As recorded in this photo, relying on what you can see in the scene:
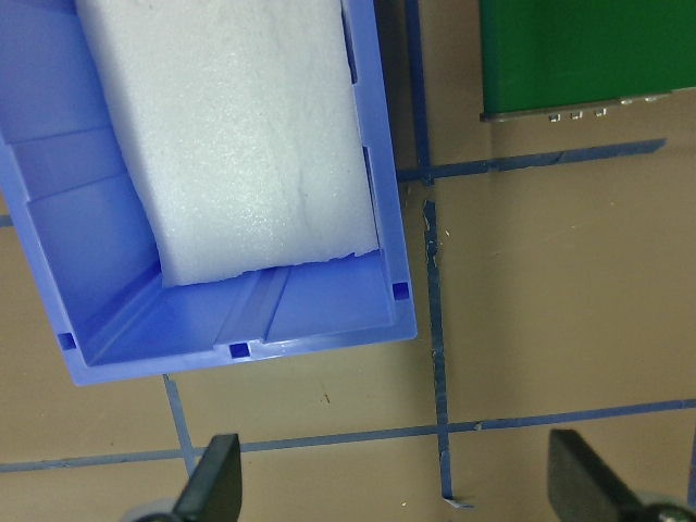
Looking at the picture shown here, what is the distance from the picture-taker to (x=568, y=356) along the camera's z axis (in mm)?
441

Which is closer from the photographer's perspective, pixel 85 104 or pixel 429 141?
pixel 85 104

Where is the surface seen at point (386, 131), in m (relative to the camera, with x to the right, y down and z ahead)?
(0.017, -0.063, 0.247)

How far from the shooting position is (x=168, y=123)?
0.345 meters

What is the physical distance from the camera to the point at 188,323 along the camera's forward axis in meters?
0.322

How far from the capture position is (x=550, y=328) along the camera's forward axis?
432 mm

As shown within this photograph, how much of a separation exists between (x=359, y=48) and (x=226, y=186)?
0.158 metres

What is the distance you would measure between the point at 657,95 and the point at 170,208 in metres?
0.329

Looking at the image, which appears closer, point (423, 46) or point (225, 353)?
point (225, 353)

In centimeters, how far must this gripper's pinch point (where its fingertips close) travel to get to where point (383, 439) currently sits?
32.7

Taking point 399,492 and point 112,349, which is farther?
point 399,492

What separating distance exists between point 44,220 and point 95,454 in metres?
0.295

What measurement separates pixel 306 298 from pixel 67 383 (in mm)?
267

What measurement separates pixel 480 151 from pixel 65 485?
492 mm

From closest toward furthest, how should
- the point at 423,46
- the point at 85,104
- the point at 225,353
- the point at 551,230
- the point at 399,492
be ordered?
the point at 225,353, the point at 85,104, the point at 423,46, the point at 551,230, the point at 399,492

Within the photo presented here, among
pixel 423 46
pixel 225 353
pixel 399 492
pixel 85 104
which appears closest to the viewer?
pixel 225 353

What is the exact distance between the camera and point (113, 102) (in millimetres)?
339

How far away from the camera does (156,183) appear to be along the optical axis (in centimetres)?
35.7

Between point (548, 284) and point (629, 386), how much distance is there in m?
0.131

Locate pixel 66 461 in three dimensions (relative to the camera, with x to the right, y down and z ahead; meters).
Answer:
(-0.272, 0.191, 0.476)

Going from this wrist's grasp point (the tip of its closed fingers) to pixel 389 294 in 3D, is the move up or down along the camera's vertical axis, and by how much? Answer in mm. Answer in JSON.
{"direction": "up", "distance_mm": 40}

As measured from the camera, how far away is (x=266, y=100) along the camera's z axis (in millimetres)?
341

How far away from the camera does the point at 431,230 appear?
0.403 metres

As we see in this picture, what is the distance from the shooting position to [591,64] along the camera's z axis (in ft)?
0.984

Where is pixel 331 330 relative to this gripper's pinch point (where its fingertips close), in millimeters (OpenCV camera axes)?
(-24, -19, 126)

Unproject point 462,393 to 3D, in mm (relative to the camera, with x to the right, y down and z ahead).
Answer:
(99, 120, 452)

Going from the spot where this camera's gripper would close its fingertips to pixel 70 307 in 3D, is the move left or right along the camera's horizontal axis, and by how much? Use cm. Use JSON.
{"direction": "left", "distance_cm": 17.1}
